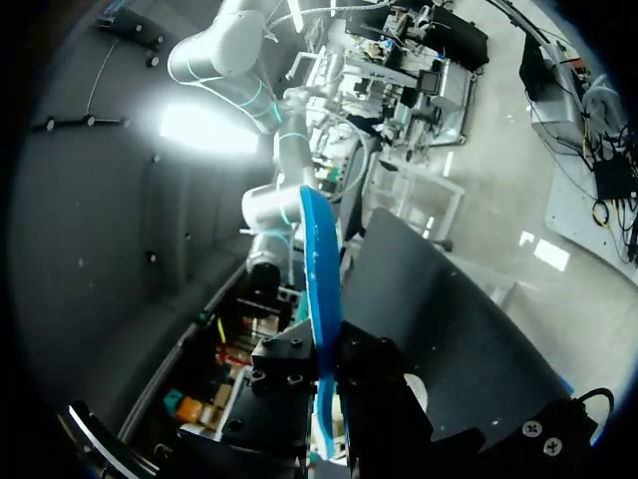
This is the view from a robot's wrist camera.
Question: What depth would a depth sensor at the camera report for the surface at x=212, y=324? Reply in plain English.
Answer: From where the picture was taken, the surface at x=212, y=324 is about 3.84 metres away.

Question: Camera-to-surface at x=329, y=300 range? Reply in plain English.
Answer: The estimated depth of the surface at x=329, y=300 from the camera is 0.09 metres.

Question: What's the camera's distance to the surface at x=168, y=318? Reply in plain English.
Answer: The estimated depth of the surface at x=168, y=318 from the camera is 2.86 metres.

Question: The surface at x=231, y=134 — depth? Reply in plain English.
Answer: The distance from the camera to the surface at x=231, y=134 is 2.74 metres.

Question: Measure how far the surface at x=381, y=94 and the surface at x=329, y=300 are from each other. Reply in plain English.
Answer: The Euclidean distance from the surface at x=381, y=94 to the surface at x=329, y=300 measures 3.83 metres.

